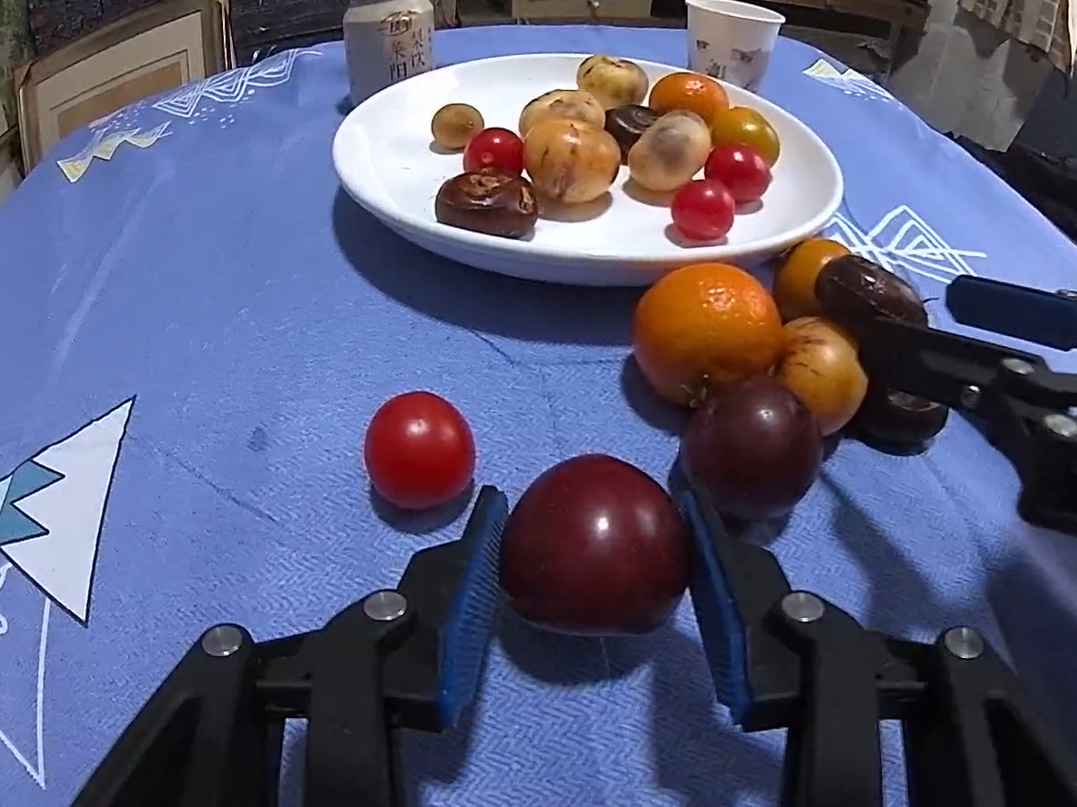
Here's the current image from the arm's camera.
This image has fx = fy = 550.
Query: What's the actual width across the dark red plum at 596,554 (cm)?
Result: 3.7 cm.
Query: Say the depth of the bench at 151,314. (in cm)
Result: 19.1 cm.
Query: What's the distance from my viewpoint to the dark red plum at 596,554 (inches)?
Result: 3.8 in.
